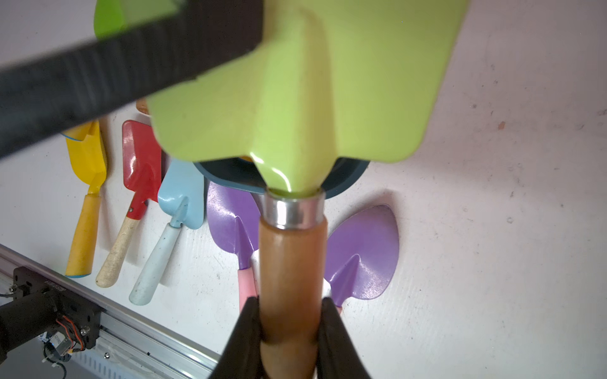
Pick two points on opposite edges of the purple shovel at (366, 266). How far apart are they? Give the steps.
True size ≈ 8.4 cm
Edges: (347, 219), (378, 295)
Size in pixels = √((378 − 347)² + (295 − 219)²) = 82 px
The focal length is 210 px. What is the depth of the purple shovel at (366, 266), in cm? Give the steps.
Distance = focal length × true size / size in pixels = 210 × 8.4 / 82 = 21.5 cm
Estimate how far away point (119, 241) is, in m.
0.276
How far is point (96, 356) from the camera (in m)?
0.347
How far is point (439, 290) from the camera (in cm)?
20.8
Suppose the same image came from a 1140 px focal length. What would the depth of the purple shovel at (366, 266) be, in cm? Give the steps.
Distance = focal length × true size / size in pixels = 1140 × 8.4 / 82 = 116.8 cm
